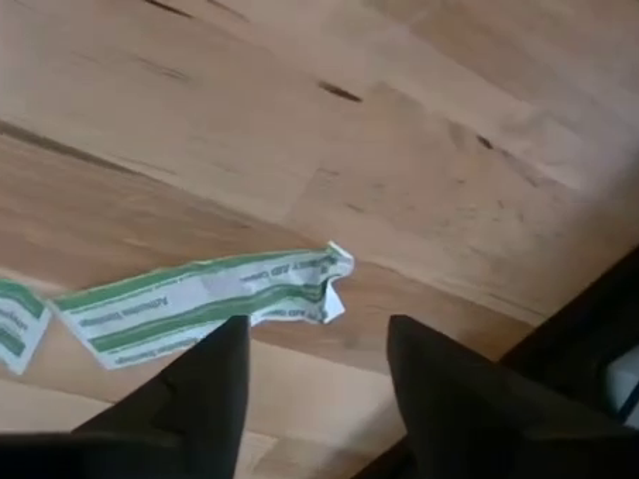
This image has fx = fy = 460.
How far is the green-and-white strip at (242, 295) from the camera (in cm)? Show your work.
Real size ≈ 8.9 cm
Opposite edges: (75, 332), (351, 272)
Size in the image = √((351 - 75)² + (332 - 272)²) = 282 px
Distance from the camera = focal length · real size / size in the image = 460 · 8.9 / 282 = 14.5 cm
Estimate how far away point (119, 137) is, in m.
0.105
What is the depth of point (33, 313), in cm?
13.8
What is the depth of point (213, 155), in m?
0.110
